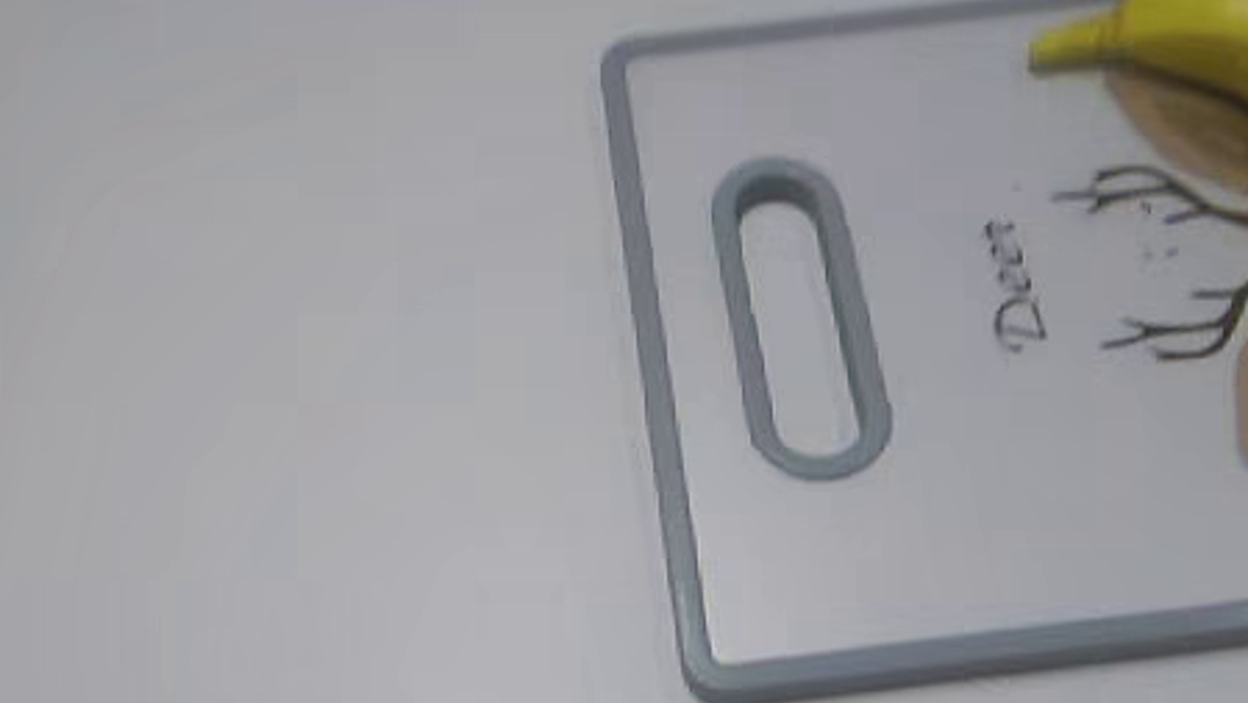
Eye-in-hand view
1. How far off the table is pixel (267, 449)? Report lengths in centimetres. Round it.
around 0 cm
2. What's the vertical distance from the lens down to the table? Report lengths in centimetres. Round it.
around 34 cm
